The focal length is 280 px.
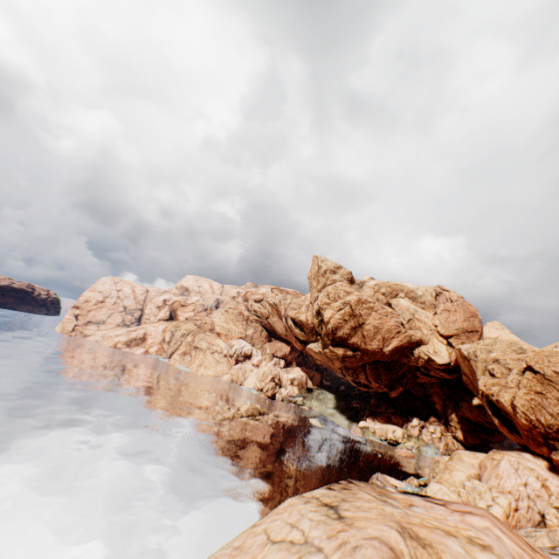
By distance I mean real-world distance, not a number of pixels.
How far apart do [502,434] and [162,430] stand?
76.8 metres

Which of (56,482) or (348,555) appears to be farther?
(56,482)

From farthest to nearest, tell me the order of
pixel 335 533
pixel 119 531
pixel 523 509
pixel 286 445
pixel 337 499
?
pixel 286 445 → pixel 523 509 → pixel 119 531 → pixel 337 499 → pixel 335 533

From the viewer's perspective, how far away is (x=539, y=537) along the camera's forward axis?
1229 inches

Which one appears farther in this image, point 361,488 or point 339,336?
point 339,336

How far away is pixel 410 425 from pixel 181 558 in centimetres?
6516

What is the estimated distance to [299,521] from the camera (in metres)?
6.95

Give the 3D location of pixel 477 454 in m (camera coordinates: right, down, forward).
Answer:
(29.97, 26.53, 42.34)

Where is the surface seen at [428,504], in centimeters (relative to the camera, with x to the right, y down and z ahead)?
(465, 702, 873)

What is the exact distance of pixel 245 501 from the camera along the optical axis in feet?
107

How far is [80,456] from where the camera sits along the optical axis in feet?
111

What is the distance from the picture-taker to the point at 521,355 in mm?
44906

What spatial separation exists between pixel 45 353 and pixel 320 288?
76.7 metres

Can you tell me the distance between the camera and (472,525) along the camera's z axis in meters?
7.47

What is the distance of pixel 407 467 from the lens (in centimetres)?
5506

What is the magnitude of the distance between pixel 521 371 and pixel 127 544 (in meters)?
53.2

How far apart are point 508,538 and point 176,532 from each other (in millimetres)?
29048

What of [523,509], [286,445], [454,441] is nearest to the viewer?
[523,509]

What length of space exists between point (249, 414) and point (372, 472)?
27.1 meters

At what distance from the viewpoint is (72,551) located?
70.7 feet

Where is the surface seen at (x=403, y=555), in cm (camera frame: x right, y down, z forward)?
(248, 548, 556)

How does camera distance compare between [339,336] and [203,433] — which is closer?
[203,433]

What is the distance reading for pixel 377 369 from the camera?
6994 cm
